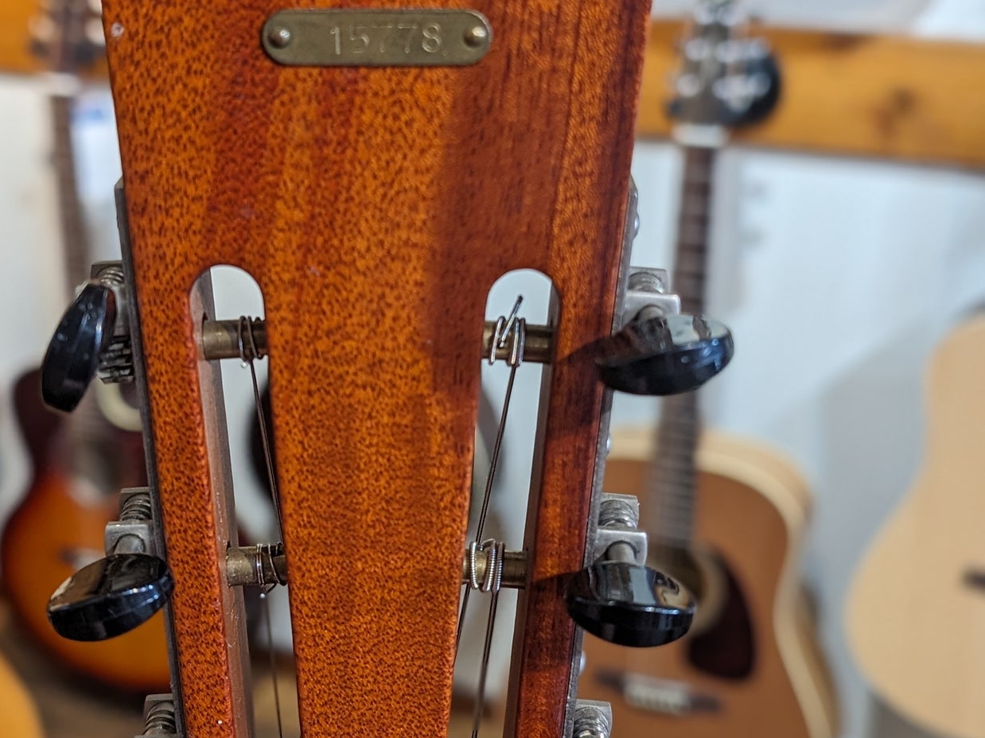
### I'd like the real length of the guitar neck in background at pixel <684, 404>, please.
Roughly 0.46m at its longest.

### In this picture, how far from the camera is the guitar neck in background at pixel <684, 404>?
Roughly 2.22m from the viewpoint.

